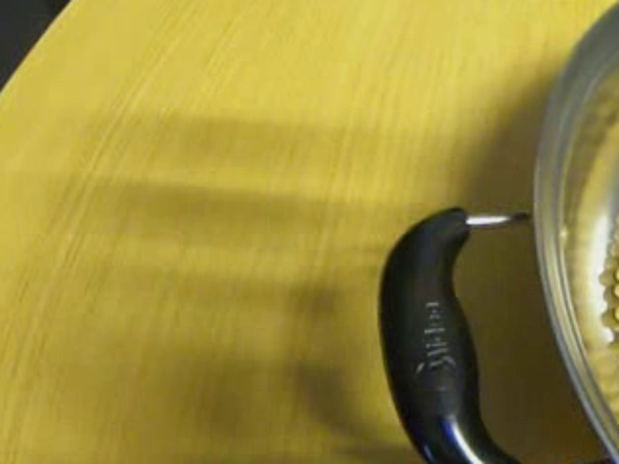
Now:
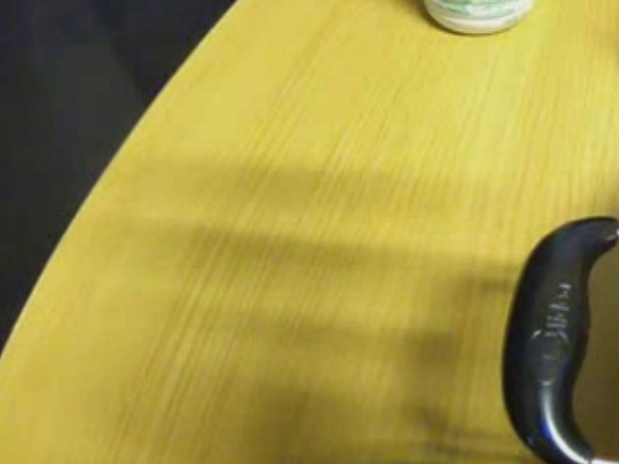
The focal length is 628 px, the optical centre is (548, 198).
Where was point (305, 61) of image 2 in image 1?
out of view
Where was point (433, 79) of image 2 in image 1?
out of view
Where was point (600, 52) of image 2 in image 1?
out of view
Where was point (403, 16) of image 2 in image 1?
out of view
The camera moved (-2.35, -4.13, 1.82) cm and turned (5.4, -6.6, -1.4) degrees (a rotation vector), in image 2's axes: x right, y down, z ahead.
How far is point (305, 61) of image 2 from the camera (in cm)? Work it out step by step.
Same point in image 1: out of view, so can't triangulate
Depth by eye ≈ 29.8 cm
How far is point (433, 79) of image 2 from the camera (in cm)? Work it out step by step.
Same point in image 1: out of view, so can't triangulate
Depth by eye ≈ 30.0 cm
